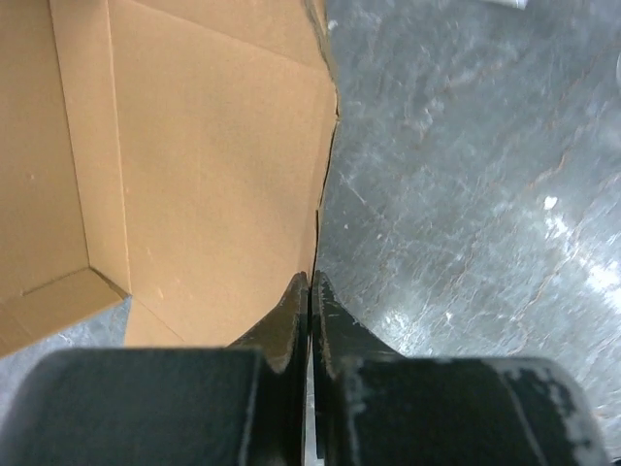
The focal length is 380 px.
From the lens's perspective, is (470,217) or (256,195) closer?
(256,195)

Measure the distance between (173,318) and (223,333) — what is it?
61mm

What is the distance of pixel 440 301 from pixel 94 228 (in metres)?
0.291

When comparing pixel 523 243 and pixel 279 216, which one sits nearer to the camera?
pixel 279 216

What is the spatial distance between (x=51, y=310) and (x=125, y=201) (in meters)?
0.117

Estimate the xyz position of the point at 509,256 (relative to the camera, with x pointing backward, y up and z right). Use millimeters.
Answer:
(-251, -15, 128)

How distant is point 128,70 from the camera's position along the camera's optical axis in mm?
240

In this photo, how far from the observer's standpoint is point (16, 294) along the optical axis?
31.1 cm

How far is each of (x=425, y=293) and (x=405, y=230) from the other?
0.154 ft

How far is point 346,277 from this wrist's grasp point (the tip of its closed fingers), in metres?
0.144

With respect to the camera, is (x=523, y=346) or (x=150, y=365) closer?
(x=150, y=365)

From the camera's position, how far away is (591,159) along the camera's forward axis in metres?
0.234

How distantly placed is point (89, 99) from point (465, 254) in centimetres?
28.4

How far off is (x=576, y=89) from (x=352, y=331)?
9.52 inches

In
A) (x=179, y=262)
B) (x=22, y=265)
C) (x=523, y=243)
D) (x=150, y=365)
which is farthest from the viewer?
(x=22, y=265)

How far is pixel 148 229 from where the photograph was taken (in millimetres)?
292

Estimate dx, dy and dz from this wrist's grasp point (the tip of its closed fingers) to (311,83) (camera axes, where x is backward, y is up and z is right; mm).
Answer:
(-38, 93, 0)

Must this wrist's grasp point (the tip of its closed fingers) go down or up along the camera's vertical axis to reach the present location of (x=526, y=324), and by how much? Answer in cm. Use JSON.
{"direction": "down", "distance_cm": 4.0}

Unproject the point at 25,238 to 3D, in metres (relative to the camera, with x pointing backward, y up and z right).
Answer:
(-0.300, -0.004, -0.232)

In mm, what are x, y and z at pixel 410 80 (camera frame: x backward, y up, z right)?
(-272, 110, 68)

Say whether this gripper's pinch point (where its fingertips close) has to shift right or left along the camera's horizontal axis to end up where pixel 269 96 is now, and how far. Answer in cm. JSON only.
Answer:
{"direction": "left", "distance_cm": 2.2}

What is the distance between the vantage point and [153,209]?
0.279 meters

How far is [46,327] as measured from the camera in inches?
11.95

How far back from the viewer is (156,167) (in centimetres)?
26.0

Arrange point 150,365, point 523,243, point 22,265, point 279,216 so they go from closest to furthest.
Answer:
point 150,365 → point 279,216 → point 523,243 → point 22,265

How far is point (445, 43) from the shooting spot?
10.35 inches

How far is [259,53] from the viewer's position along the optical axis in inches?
7.56
